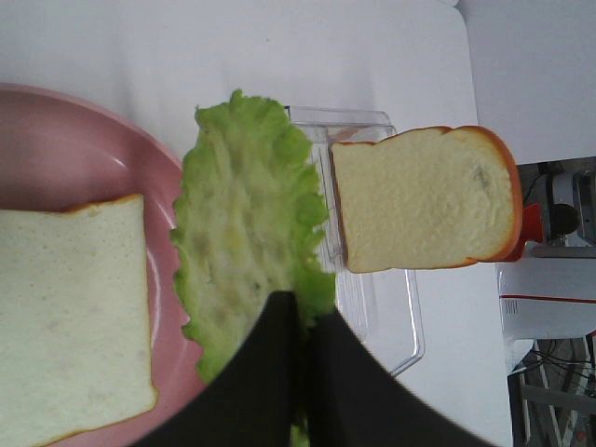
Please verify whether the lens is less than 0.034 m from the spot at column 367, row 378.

nope

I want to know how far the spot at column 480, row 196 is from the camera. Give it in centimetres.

30.7 cm

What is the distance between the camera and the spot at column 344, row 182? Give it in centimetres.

36.9 cm

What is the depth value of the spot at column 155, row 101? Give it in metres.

0.272 m

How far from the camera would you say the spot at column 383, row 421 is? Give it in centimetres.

6.4 cm

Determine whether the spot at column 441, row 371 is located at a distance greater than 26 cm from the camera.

yep

